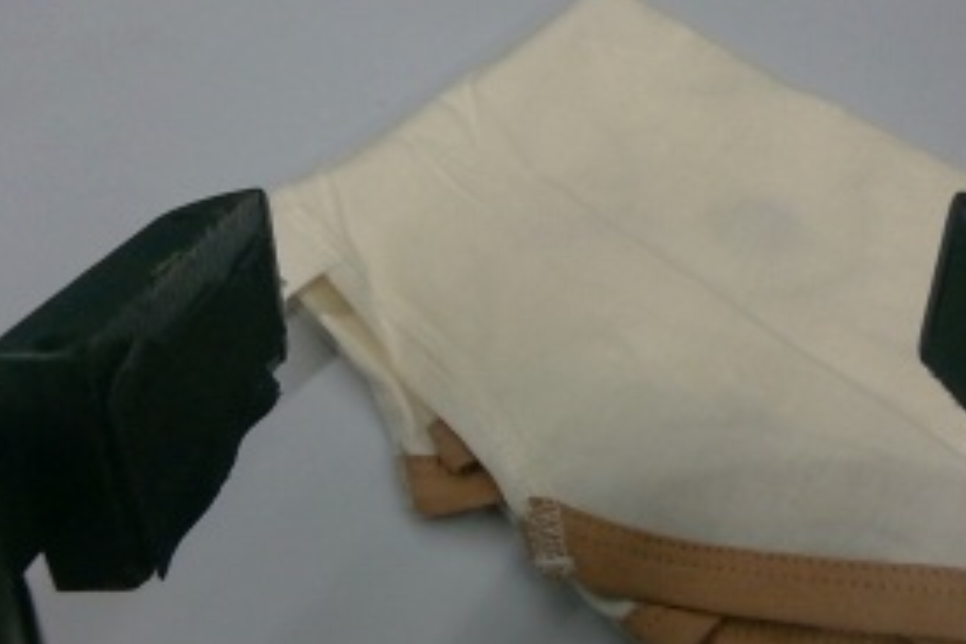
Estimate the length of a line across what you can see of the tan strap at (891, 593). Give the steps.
True size ~ 1.3 cm
Endpoints: (884, 636), (896, 564)
Size in the image = sqrt((896 - 884)**2 + (636 - 564)**2) = 73 px
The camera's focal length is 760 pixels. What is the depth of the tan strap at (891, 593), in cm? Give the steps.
Depth = focal length * true size / size in the image = 760 * 1.3 / 73 = 13.5 cm
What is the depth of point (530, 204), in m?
0.191
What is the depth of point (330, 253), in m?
0.174
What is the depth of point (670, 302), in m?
0.175
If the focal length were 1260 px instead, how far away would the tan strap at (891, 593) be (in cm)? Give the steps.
Depth = focal length * true size / size in the image = 1260 * 1.3 / 73 = 22.4 cm
